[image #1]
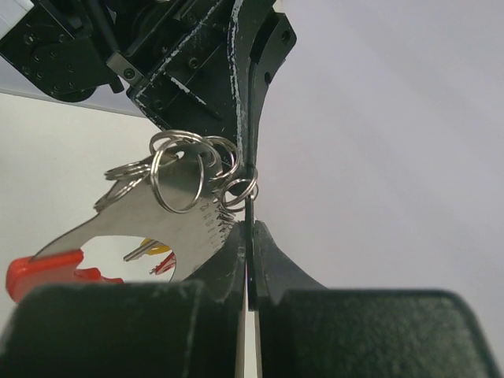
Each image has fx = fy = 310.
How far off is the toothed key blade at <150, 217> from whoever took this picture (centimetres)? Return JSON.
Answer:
{"value_cm": 13.5}
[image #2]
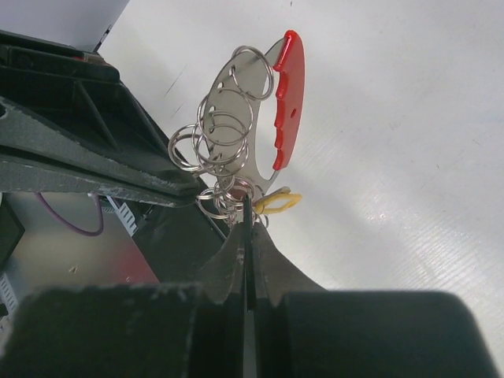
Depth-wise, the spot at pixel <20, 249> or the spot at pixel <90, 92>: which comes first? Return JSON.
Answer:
{"value": "spot at pixel <90, 92>"}
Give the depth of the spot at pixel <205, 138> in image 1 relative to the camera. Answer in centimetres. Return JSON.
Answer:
{"value_cm": 15.3}
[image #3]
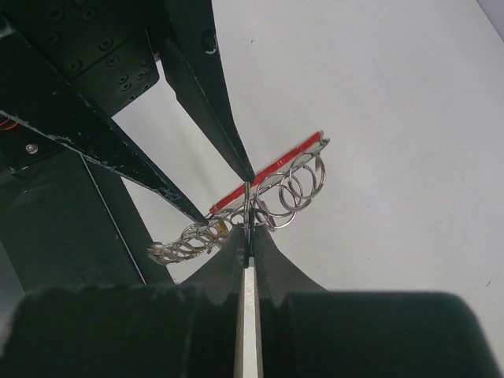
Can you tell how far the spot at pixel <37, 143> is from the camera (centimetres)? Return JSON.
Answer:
{"value_cm": 40.9}
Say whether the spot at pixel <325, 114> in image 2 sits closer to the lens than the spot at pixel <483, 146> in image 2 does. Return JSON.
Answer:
{"value": false}
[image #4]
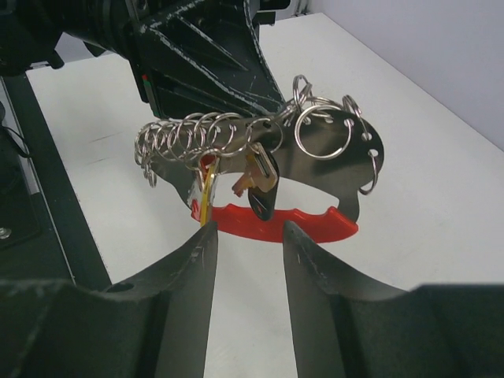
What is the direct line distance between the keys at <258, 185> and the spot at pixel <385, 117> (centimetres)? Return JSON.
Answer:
{"value_cm": 52.9}
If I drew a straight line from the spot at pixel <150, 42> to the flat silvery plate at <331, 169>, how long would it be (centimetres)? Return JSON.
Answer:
{"value_cm": 11.0}
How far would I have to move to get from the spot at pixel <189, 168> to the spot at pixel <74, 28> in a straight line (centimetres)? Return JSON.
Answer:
{"value_cm": 14.6}
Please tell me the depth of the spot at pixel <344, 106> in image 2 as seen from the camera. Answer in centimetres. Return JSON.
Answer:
{"value_cm": 38.5}
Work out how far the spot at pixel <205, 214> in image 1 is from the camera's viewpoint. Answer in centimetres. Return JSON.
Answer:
{"value_cm": 14.2}
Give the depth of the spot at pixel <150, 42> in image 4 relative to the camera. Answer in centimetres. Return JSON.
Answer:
{"value_cm": 15.4}
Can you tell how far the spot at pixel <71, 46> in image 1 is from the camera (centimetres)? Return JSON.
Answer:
{"value_cm": 22.3}
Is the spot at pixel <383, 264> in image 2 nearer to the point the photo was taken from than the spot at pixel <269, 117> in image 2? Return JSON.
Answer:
{"value": true}
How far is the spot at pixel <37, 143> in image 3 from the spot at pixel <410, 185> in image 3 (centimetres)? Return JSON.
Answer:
{"value_cm": 54.9}
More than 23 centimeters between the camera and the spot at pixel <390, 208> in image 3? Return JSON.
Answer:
{"value": true}
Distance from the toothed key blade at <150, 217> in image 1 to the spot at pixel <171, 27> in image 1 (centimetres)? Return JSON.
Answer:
{"value_cm": 11.3}
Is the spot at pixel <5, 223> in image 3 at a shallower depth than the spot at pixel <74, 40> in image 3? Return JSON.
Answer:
{"value": false}
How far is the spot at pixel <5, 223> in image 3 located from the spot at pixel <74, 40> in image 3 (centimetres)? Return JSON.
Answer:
{"value_cm": 39.6}
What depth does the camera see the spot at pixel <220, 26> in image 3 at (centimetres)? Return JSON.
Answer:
{"value_cm": 48.7}
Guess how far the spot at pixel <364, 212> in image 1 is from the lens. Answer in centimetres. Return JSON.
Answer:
{"value_cm": 71.4}
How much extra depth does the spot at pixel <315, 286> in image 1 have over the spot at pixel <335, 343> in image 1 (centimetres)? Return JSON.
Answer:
{"value_cm": 4.7}
